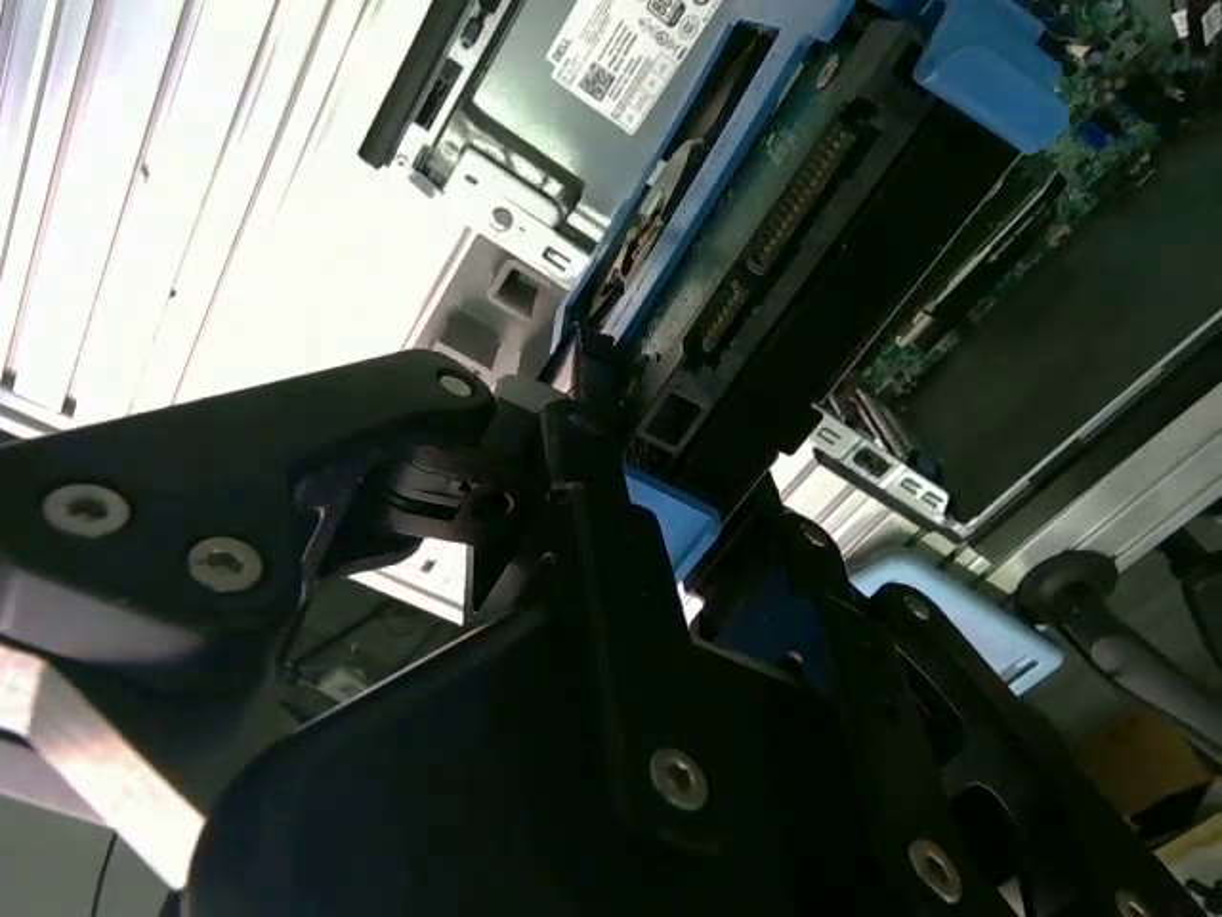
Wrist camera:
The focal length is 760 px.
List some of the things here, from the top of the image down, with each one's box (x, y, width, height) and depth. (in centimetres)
1. light blue plastic part: [915, 0, 154, 153]; 9.2 cm
2. green circuit board: [859, 0, 327, 403]; 42.8 cm
3. light blue plastic part: [626, 468, 96, 113]; 12.4 cm
4. light blue plastic part: [852, 552, 212, 143]; 63.8 cm

